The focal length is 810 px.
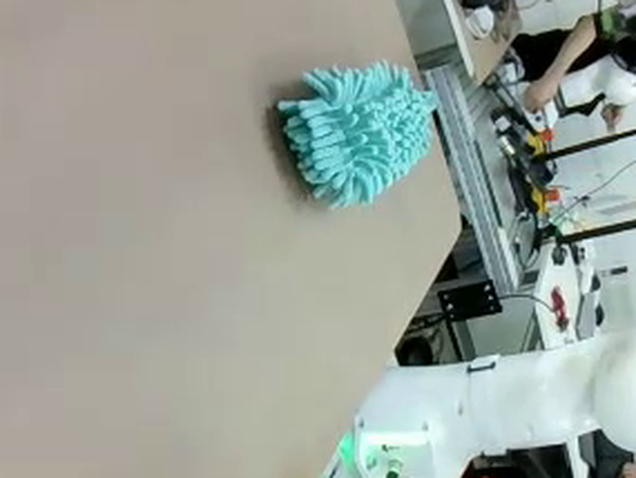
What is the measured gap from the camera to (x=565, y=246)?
265.0 cm

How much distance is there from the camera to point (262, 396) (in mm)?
501

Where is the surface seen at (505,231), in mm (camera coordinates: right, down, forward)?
(492, -26, 2089)

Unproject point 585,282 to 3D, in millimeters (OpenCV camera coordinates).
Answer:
(1005, 146, 2924)

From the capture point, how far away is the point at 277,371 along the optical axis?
1.731ft

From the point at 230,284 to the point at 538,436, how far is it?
522 mm

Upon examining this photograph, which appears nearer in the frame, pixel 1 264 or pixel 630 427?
pixel 1 264

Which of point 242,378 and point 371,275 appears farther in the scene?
point 371,275

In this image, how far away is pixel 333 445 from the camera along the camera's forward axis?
0.575 meters

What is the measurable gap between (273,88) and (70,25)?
227mm

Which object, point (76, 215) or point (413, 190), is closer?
point (76, 215)

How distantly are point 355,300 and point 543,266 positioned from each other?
1.764m

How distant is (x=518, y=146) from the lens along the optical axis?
7.667 ft

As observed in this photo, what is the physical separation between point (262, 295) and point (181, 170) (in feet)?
0.340

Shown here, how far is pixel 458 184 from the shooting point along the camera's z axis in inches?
79.36

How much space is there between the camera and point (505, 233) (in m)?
2.086

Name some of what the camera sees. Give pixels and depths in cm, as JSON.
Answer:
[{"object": "duster", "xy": [355, 128], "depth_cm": 60.9}]

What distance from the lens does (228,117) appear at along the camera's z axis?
1.770 feet
